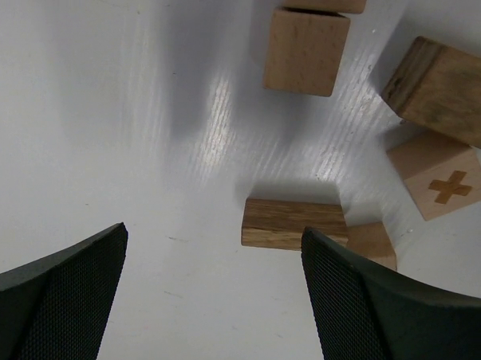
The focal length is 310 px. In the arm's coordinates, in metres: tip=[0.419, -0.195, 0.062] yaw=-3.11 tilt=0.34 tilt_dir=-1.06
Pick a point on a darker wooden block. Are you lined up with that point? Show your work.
Darker wooden block: at (434, 89)
Spot straight below the gripper: (229, 174)
Error right in the picture ≈ 0.086 m
Error up in the picture ≈ 0.063 m
Picture right, in the arm's axes = (cos(yaw), sin(yaw)) = (cos(-3.11), sin(-3.11)) = (-1.000, -0.032)
Picture up, in the arm's axes = (-sin(yaw), cos(yaw)) = (0.032, -1.000)
Move = error right × picture right + error up × picture up = 0.086 × (-1.000, -0.032) + 0.063 × (0.032, -1.000) = (-0.084, -0.066) m
Goal = tip + move = (0.419, -0.195) + (-0.084, -0.066) = (0.335, -0.261) m
Length of the move = √((-0.084)² + (-0.066)²) = 0.107 m
Lined up (within 0.02 m)? 0.107 ≥ 0.02, so no
